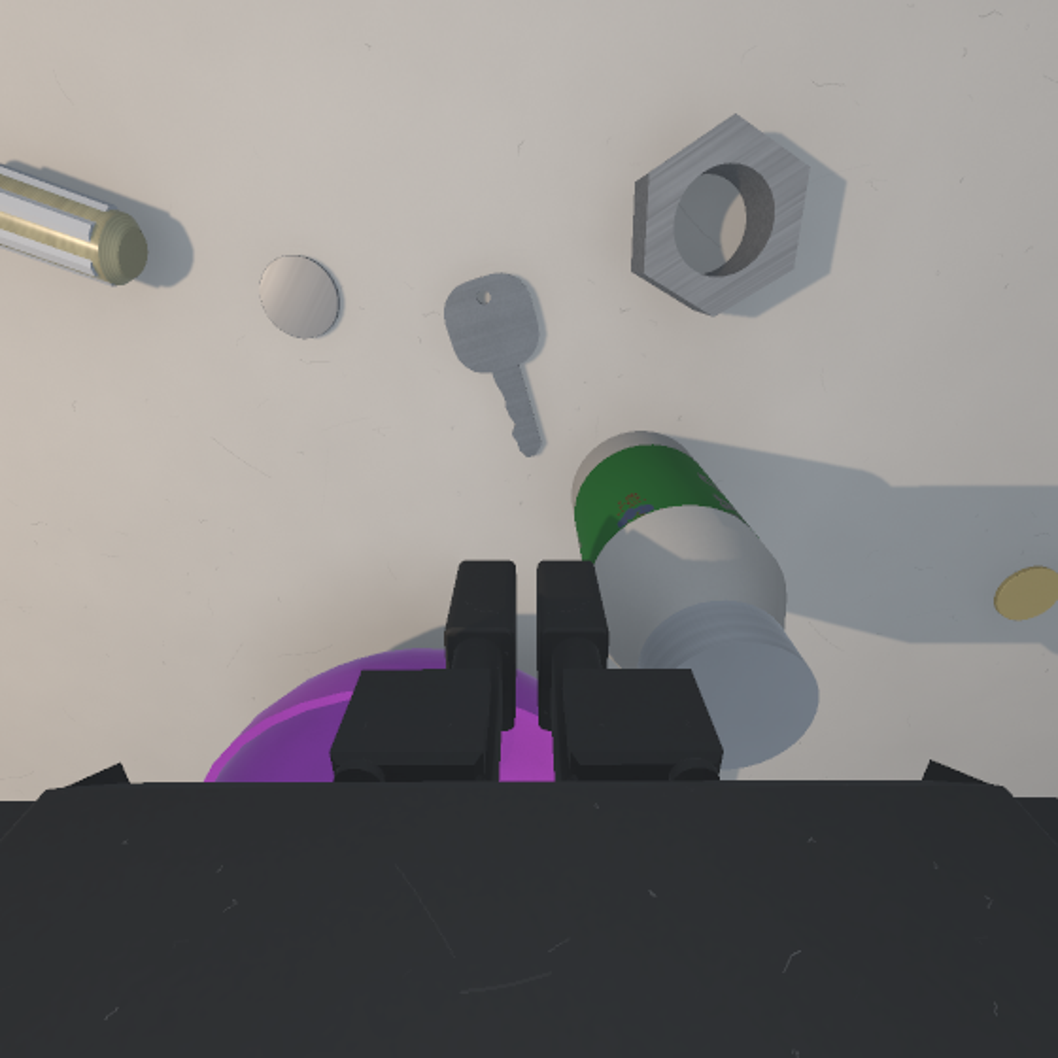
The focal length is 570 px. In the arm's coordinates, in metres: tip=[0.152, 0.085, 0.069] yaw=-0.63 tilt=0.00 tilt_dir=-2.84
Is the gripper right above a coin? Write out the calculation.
Coin: at (299, 295)
Spot straight below the gripper: (526, 462)
Error right in the image ≈ -0.066 m
Error up in the image ≈ 0.051 m
Image right, in the arm's axes = (cos(yaw), sin(yaw)) = (cos(-0.63), sin(-0.63)) = (0.808, -0.589)
Image up, in the arm's axes = (-sin(yaw), cos(yaw)) = (0.589, 0.808)
Move = error right × image right + error up × image up = -0.066 × (0.808, -0.589) + 0.051 × (0.589, 0.808) = (-0.023, 0.080) m
Goal = tip + move = (0.152, 0.085) + (-0.023, 0.080) = (0.129, 0.165) m
Length of the move = √((-0.023)² + 0.080²) = 0.083 m
Lined up (within 0.02 m)? 0.083 ≥ 0.02, so no
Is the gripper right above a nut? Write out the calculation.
Nut: at (766, 206)
Spot straight below the gripper: (526, 462)
Error right in the image ≈ 0.061 m
Error up in the image ≈ 0.073 m
Image right, in the arm's axes = (cos(yaw), sin(yaw)) = (cos(-0.63), sin(-0.63)) = (0.808, -0.589)
Image up, in the arm's axes = (-sin(yaw), cos(yaw)) = (0.589, 0.808)
Move = error right × image right + error up × image up = 0.061 × (0.808, -0.589) + 0.073 × (0.589, 0.808) = (0.092, 0.023) m
Goal = tip + move = (0.152, 0.085) + (0.092, 0.023) = (0.244, 0.108) m
Length of the move = √(0.092² + 0.023²) = 0.095 m
Lined up (within 0.02 m)? 0.095 ≥ 0.02, so no
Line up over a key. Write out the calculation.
Key: at (497, 342)
Spot straight below the gripper: (526, 462)
Error right in the image ≈ -0.009 m
Error up in the image ≈ 0.038 m
Image right, in the arm's axes = (cos(yaw), sin(yaw)) = (cos(-0.63), sin(-0.63)) = (0.808, -0.589)
Image up, in the arm's axes = (-sin(yaw), cos(yaw)) = (0.589, 0.808)
Move = error right × image right + error up × image up = -0.009 × (0.808, -0.589) + 0.038 × (0.589, 0.808) = (0.015, 0.036) m
Goal = tip + move = (0.152, 0.085) + (0.015, 0.036) = (0.167, 0.121) m
Length of the move = √(0.015² + 0.036²) = 0.039 m
Already lined up (within 0.02 m)? 0.039 ≥ 0.02, so no
